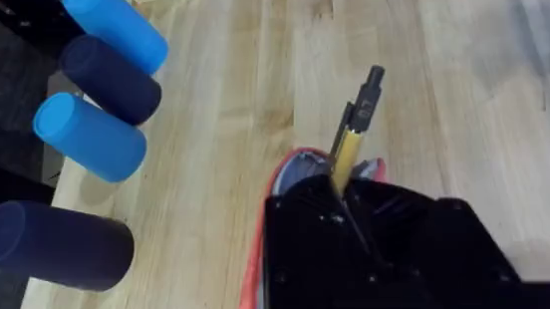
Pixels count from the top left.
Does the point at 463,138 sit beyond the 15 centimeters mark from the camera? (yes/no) yes
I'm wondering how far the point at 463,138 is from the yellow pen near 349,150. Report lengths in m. 0.191 meters
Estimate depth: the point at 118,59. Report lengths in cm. 40.4 centimeters
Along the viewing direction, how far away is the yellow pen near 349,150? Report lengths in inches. 7.3 inches
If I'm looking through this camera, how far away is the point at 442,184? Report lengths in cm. 31.5 centimeters
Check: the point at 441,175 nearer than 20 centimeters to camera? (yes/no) no
